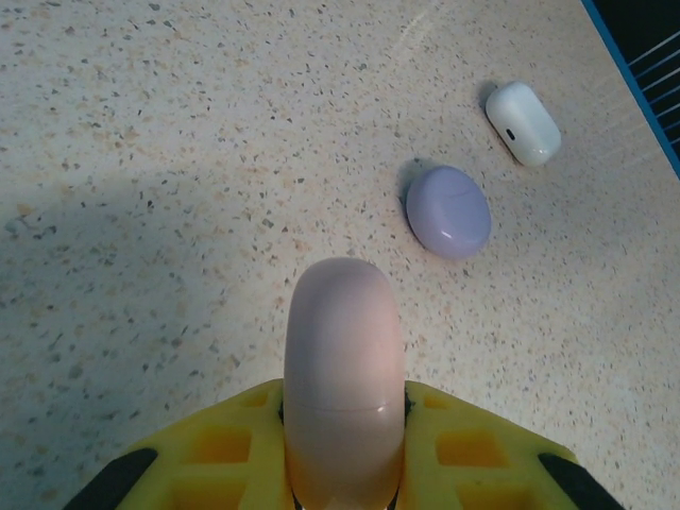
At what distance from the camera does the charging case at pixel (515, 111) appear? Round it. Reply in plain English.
From the lens, the charging case at pixel (515, 111) is about 27 centimeters away.
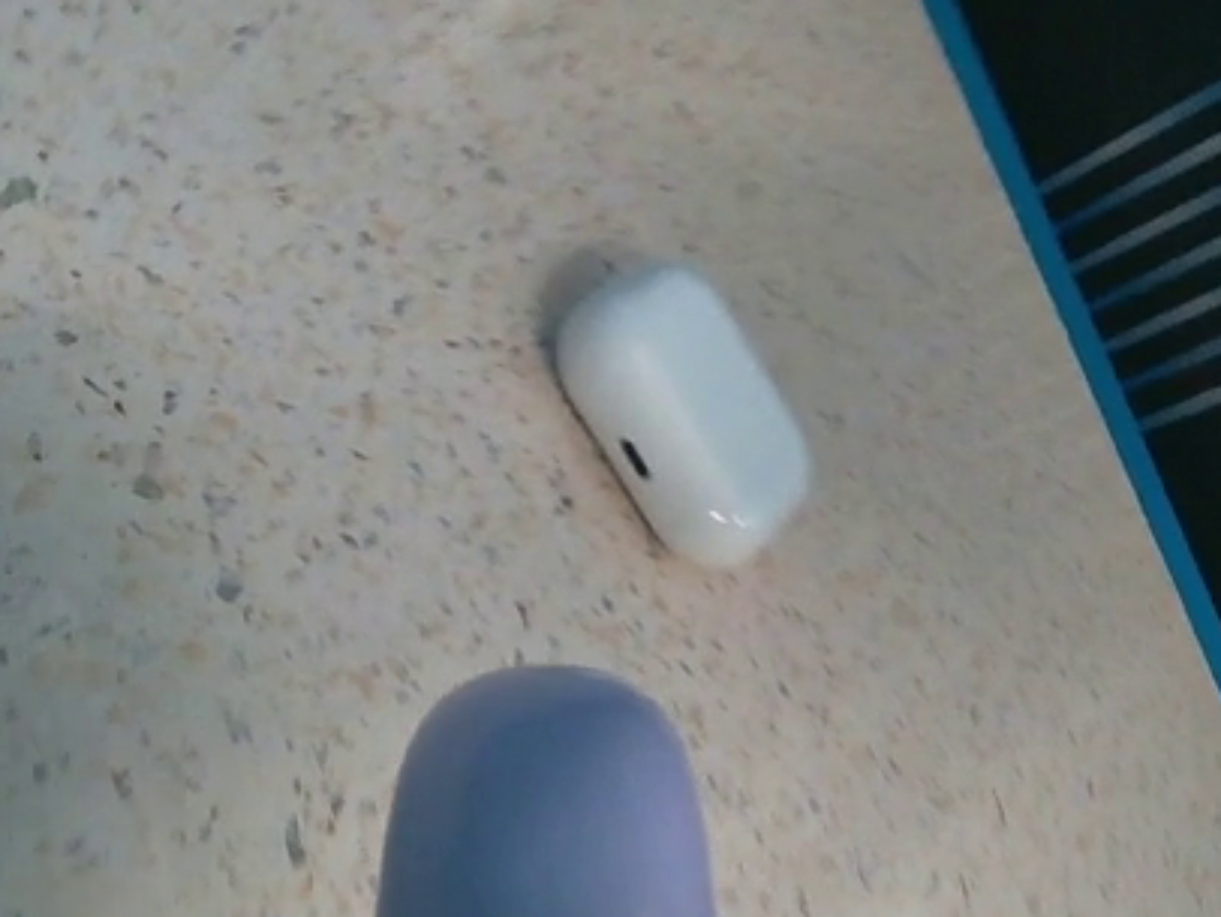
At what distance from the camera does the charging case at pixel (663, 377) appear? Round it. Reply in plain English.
From the lens, the charging case at pixel (663, 377) is about 22 centimeters away.
